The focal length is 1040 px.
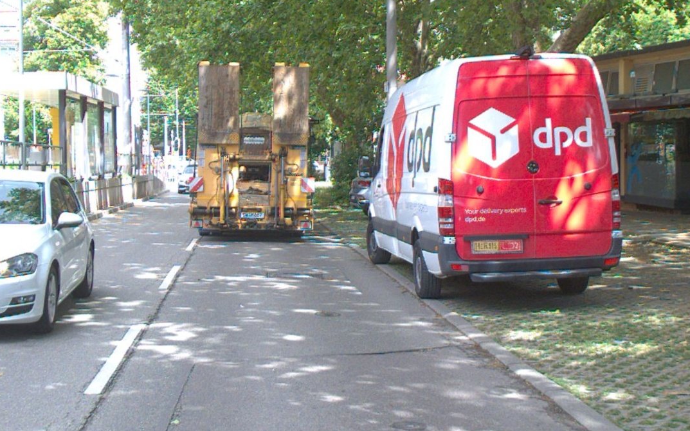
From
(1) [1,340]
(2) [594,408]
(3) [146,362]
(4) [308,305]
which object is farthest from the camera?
(4) [308,305]

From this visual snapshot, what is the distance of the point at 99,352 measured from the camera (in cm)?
847

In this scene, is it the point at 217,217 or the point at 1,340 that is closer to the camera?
the point at 1,340

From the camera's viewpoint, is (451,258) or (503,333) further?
(451,258)

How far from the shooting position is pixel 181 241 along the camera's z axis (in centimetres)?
2124

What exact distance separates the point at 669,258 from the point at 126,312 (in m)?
8.79

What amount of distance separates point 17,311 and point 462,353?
398 centimetres

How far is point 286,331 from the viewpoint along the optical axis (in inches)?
384

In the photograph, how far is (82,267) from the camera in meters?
11.0

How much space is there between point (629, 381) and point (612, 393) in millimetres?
373

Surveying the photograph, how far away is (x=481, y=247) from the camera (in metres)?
10.9

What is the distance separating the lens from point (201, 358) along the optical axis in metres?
8.32

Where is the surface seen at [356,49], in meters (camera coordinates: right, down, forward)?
(0.26, -3.58, 23.46)

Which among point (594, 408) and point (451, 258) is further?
point (451, 258)

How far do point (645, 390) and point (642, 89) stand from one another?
75.7 feet

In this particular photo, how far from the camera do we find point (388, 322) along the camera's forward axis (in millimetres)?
10553

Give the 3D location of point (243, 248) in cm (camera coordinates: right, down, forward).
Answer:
(-192, 60, 1954)

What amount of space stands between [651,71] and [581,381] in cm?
2256

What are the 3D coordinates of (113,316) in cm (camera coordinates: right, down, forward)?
(-237, 99, 1057)

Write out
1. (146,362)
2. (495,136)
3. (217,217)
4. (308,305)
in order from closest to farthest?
(146,362) < (495,136) < (308,305) < (217,217)

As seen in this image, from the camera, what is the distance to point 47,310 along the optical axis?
954 centimetres

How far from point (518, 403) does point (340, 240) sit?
1505 cm

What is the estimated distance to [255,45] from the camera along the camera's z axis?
3073 centimetres
